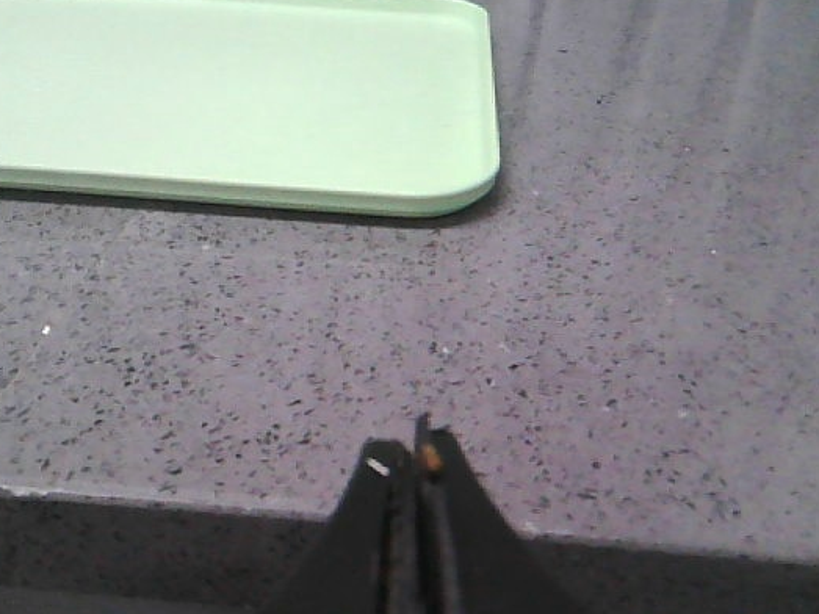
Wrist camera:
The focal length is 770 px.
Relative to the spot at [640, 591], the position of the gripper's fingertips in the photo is higher.
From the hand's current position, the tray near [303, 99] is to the left.
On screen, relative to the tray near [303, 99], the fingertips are lower.
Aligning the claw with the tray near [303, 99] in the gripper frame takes 5.0 cm left and 2.5 cm up.
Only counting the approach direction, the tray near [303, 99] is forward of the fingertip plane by 28.0 cm.
